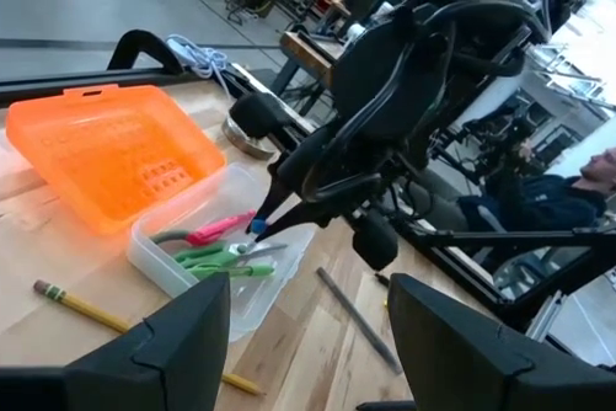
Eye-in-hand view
How far must you still advance to be level with the pink pen near 212,231? I need it in cm. -> 27.4
how far is the hand from the slim yellow marker near 48,289 at the finger tips
I need it in cm. -> 23.6
The pink pen near 212,231, left or right of the fingertips, and how much? I need it in cm. Count right as positive. -> -7.8
